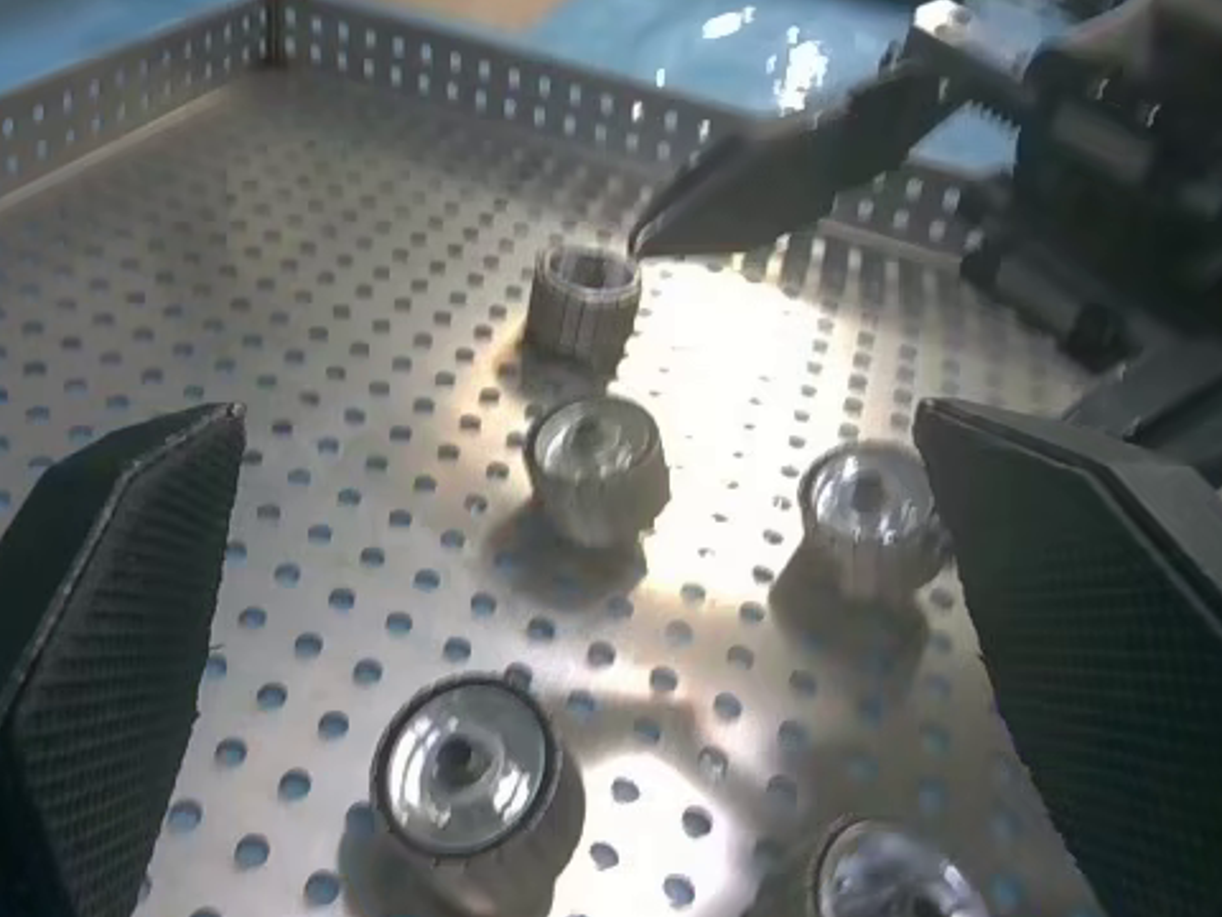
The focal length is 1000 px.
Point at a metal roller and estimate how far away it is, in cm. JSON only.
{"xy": [474, 778], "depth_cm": 19.0}
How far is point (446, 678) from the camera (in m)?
0.205
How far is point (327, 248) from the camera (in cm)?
37.1
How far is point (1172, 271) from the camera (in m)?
0.169
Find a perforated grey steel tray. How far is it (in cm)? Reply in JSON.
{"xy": [304, 240], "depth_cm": 37.2}
